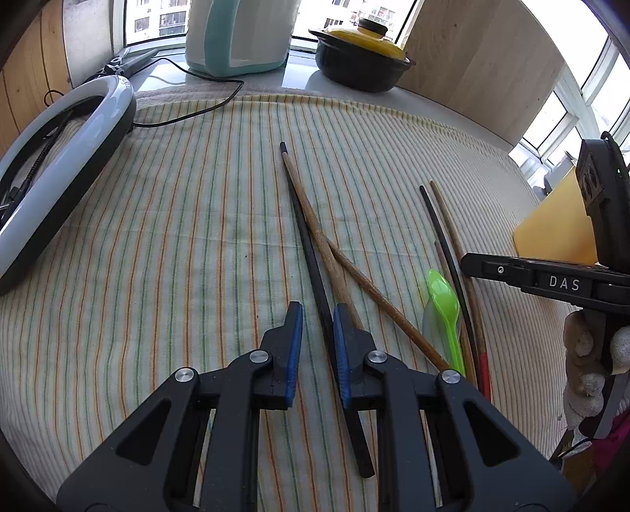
> Find the depth of point (347, 372).
about 7.2 centimetres
> Find the depth of point (267, 227).
about 15.2 centimetres
> Find the depth of point (344, 58).
about 27.9 centimetres
> Find the depth of point (473, 312).
about 15.9 centimetres
> Find the depth of point (346, 210).
about 17.7 centimetres
> Find the depth of point (457, 312).
about 14.2 centimetres
